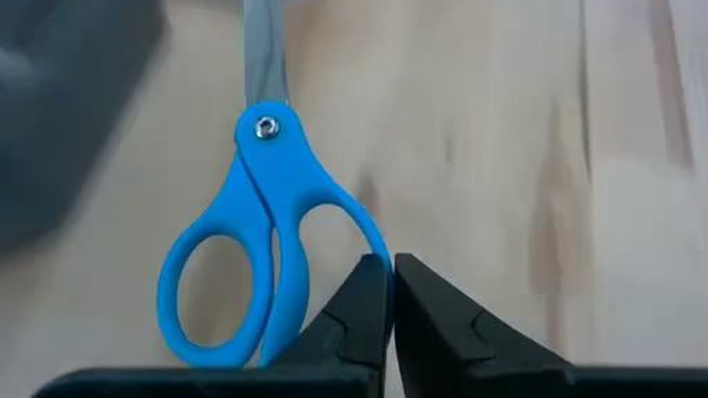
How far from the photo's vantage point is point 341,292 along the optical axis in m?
0.08

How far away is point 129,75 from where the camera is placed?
0.551 ft

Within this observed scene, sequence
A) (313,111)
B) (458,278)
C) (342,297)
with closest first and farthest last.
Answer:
(342,297)
(458,278)
(313,111)

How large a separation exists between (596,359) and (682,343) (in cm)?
3.1

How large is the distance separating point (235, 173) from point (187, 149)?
2.17 inches

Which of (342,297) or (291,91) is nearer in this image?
(342,297)

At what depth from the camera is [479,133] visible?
6.80 inches

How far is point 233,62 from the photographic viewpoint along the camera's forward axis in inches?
6.93

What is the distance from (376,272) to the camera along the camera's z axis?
9.4cm

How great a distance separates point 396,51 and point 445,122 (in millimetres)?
38

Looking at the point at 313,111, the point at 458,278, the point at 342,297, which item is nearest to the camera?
the point at 342,297

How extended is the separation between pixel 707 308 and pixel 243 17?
198 millimetres

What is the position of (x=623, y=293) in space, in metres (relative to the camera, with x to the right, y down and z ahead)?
(0.091, 0.032, 0.152)

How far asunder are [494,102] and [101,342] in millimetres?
161

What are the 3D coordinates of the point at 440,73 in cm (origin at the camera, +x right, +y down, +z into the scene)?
(3.6, -5.1, 18.4)

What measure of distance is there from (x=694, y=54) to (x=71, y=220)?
0.27 m

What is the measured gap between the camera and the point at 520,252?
15.4 cm

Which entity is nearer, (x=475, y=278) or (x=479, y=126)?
(x=475, y=278)

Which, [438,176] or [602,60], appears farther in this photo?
[602,60]

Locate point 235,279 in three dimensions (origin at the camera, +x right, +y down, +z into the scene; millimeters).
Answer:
(-37, 25, 140)

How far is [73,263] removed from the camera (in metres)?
0.14

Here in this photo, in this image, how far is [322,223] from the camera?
0.15 m

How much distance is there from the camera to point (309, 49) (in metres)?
0.18
